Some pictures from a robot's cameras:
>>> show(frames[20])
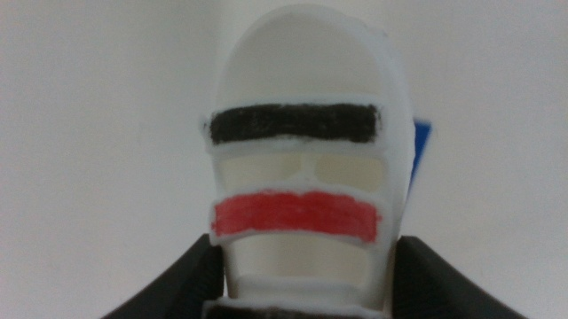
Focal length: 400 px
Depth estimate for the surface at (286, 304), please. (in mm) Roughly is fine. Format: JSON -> {"result_mm": 98}
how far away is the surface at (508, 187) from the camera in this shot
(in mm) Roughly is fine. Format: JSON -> {"result_mm": 225}
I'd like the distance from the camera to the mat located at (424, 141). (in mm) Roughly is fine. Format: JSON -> {"result_mm": 227}
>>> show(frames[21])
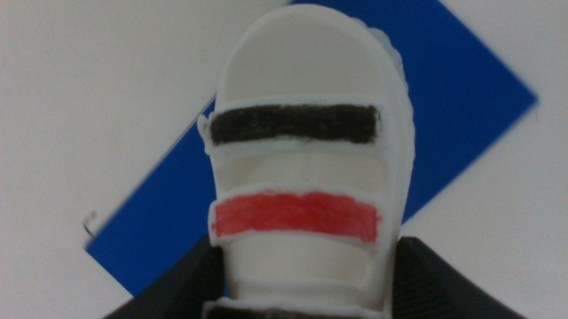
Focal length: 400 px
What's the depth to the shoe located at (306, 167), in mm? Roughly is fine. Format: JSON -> {"result_mm": 111}
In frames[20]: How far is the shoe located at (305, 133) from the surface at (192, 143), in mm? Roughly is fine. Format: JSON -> {"result_mm": 181}
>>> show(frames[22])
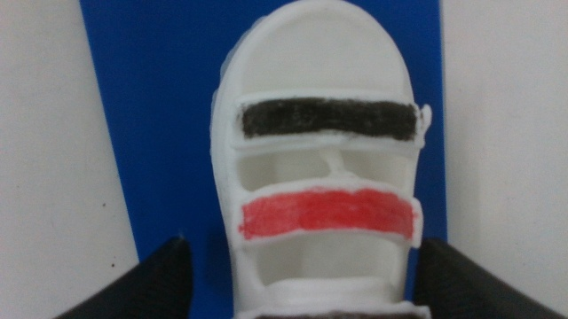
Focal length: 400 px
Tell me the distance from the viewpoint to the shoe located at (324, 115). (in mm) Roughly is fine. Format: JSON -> {"result_mm": 95}
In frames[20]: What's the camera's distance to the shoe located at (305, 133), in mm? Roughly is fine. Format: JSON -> {"result_mm": 103}
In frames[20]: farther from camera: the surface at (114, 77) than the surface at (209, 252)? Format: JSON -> {"result": true}
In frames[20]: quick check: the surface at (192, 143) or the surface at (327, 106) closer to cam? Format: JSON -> {"result": "surface at (327, 106)"}
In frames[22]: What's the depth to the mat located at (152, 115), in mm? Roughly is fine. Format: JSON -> {"result_mm": 121}
